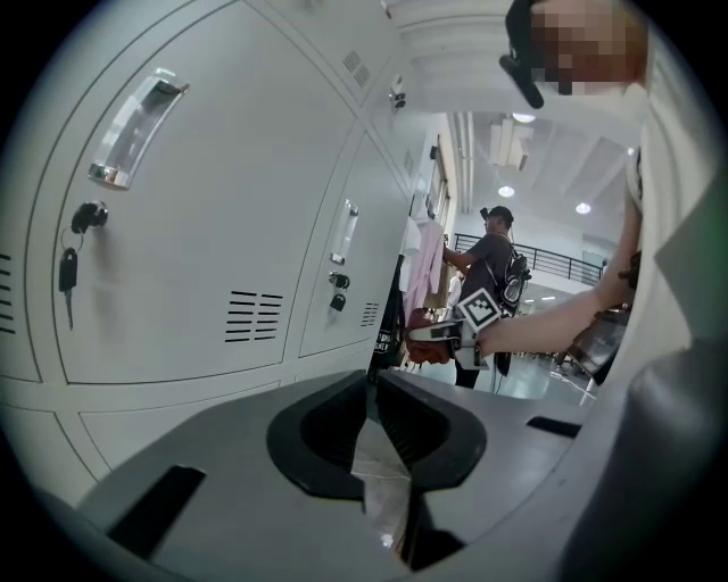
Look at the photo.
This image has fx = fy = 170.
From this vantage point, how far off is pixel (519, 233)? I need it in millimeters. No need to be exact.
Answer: 3355 millimeters
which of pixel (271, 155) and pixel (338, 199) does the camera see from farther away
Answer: pixel (338, 199)
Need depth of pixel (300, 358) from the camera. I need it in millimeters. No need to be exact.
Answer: 255 millimeters
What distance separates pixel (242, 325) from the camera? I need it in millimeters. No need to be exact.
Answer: 168 millimeters
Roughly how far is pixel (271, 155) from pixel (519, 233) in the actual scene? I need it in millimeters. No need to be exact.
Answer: 5242 millimeters
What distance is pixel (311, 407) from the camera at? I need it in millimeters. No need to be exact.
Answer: 62 millimeters
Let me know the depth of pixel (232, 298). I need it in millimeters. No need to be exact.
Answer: 153 millimeters
